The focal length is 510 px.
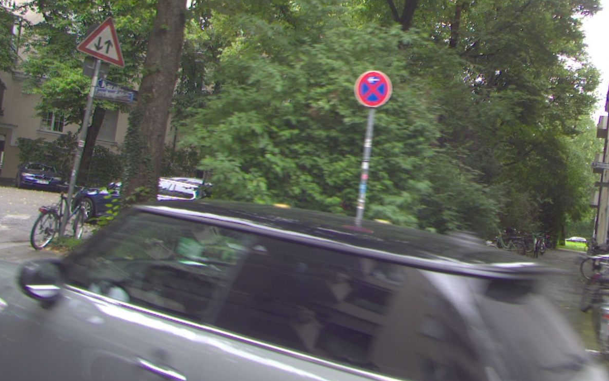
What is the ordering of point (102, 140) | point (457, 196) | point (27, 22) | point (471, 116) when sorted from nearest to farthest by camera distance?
point (457, 196)
point (471, 116)
point (27, 22)
point (102, 140)

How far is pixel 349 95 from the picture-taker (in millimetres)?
6610

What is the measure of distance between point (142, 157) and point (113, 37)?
2037 millimetres

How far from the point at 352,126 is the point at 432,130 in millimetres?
1485

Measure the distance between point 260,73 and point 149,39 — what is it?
10.4 ft

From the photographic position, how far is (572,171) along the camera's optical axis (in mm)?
40672

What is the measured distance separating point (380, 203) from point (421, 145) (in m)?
1.42

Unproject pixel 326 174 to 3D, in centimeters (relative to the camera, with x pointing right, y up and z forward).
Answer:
(30, 19, 645)

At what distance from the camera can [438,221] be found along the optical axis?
414 inches

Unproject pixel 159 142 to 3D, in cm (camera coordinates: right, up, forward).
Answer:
(-255, 83, 957)

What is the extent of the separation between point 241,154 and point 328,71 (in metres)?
1.58

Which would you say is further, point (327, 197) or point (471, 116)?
point (471, 116)

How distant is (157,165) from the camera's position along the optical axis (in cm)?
958

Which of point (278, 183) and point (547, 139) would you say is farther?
point (547, 139)

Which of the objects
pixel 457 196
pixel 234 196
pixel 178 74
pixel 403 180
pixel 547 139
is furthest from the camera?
pixel 547 139

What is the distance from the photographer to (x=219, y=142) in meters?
6.50

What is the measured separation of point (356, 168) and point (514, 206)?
79.6 ft

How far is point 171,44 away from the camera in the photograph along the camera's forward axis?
963cm

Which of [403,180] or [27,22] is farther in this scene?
[27,22]

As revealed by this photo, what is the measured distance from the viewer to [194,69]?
34197 millimetres

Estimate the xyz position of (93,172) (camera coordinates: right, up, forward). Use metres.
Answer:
(-12.01, 0.98, 31.35)

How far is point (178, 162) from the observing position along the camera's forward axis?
3320 cm

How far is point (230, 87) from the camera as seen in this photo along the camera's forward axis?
22.5 ft
